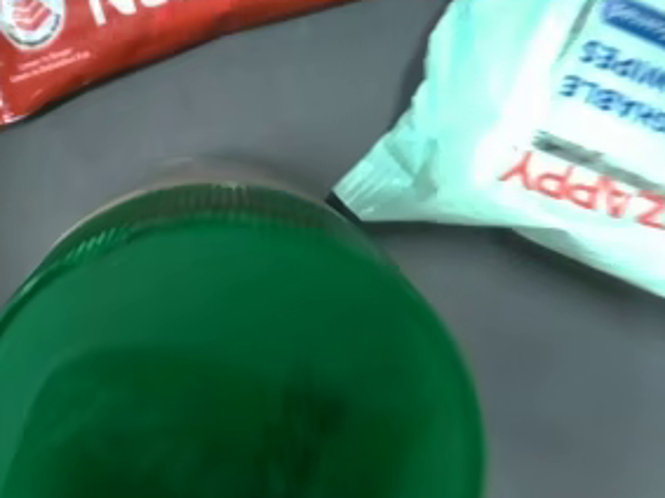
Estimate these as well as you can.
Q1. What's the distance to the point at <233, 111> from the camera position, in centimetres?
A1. 16.3

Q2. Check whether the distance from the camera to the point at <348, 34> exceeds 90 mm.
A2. yes

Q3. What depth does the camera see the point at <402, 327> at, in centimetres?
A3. 8.7

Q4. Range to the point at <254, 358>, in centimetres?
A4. 8.4

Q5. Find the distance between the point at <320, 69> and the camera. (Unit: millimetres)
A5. 164

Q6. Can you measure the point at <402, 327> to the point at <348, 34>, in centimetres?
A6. 9.2

